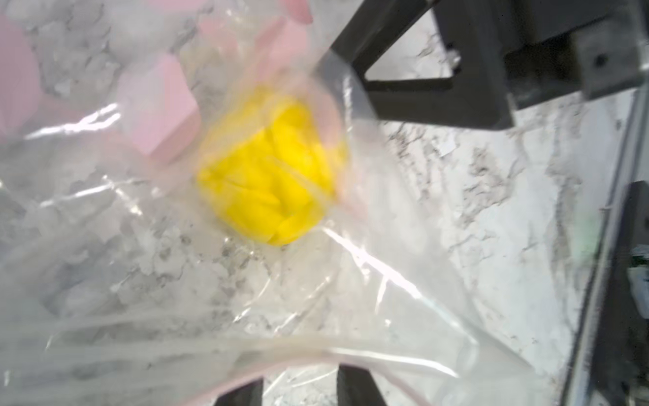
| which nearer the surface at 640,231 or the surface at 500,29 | The surface at 500,29. |
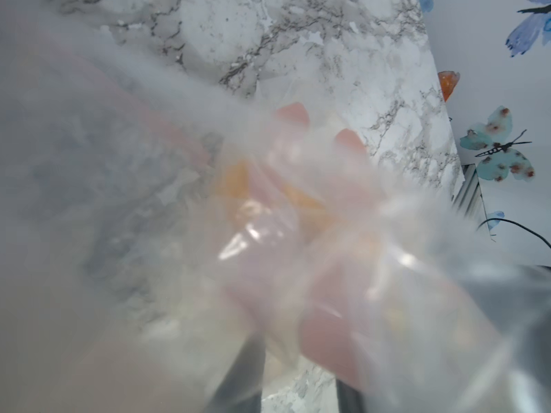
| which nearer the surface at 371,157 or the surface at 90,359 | The surface at 90,359. |
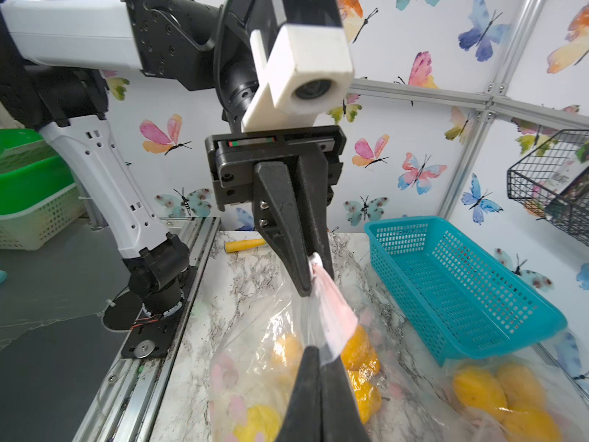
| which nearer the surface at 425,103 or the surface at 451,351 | The surface at 451,351. |
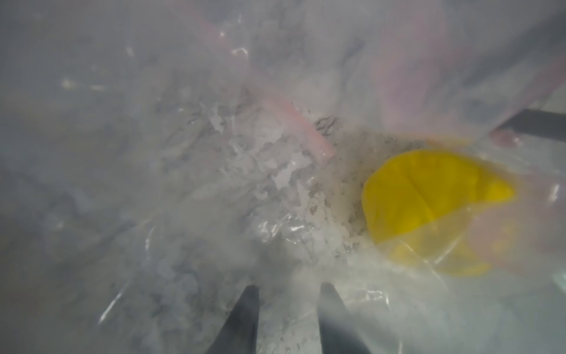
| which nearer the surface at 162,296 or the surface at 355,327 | The surface at 162,296. |
